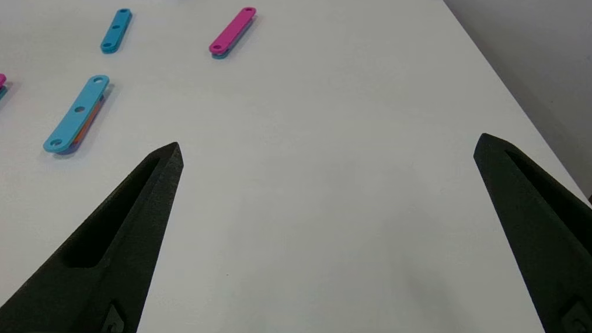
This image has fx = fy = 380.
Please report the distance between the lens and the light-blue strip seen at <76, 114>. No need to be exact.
349 mm

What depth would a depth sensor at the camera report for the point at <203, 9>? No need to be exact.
552 mm

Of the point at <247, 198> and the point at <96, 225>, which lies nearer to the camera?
the point at <96, 225>

